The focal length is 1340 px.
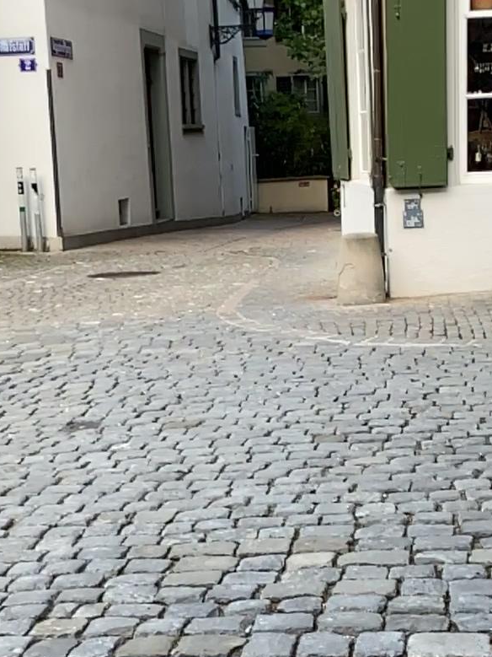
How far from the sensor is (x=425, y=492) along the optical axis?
453 centimetres

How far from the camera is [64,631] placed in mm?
3554

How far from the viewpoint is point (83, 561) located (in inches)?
161

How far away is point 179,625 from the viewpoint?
11.6ft

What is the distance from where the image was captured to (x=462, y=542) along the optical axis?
13.1ft
